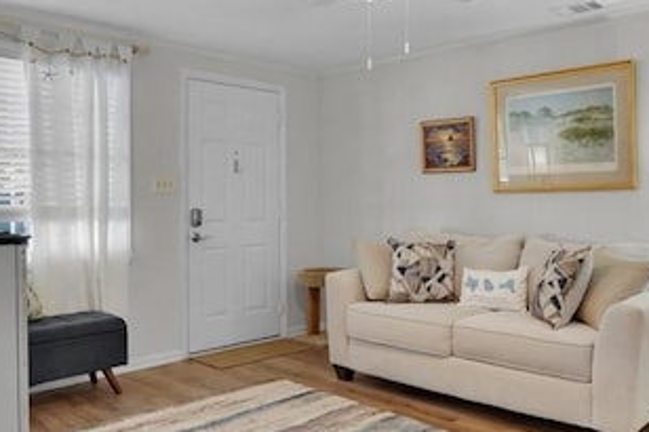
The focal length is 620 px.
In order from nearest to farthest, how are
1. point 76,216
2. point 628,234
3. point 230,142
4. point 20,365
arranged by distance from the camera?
1. point 20,365
2. point 628,234
3. point 76,216
4. point 230,142

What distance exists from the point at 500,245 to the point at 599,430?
146cm

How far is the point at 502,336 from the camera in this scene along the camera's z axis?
10.4ft

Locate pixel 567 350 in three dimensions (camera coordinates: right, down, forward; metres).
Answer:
(1.19, 0.66, 2.90)

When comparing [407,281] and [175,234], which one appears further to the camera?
[175,234]

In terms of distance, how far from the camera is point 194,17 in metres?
4.13

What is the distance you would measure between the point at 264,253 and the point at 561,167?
2.63 m

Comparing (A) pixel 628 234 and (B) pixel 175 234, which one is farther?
(B) pixel 175 234

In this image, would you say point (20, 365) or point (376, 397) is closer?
point (20, 365)

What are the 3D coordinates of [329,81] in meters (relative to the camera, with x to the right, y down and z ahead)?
(0.08, -1.22, 5.68)

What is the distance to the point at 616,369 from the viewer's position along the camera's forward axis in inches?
107

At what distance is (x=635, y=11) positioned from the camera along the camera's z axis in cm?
352

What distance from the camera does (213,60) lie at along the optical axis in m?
5.05

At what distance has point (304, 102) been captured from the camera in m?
5.67

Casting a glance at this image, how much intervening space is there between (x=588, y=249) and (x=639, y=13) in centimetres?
150

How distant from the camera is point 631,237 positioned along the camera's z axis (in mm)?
3601

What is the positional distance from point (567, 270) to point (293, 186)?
2923mm

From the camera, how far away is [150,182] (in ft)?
15.5

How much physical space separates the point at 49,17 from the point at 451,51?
2.69m

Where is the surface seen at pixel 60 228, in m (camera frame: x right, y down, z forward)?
(-1.61, 0.08, 4.24)

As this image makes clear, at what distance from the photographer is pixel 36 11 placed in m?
4.10

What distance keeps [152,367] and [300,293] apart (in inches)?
56.9

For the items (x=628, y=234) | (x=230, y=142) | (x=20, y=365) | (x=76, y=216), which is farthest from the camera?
(x=230, y=142)
